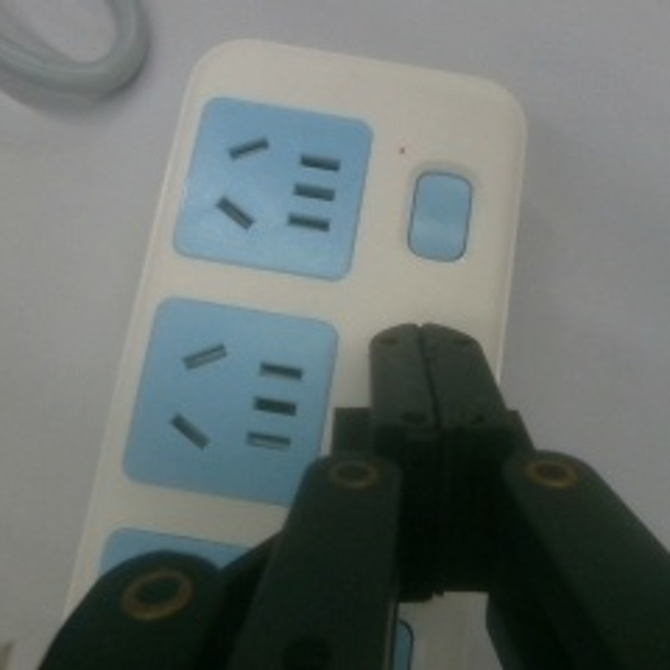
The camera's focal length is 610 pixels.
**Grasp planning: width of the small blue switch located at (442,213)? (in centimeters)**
1.1 cm

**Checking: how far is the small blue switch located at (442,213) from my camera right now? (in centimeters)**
12.0 cm

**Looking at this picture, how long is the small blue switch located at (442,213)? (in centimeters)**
1.7 cm

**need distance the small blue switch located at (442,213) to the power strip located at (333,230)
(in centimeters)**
2.2 cm

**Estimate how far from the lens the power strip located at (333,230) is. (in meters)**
0.118 m

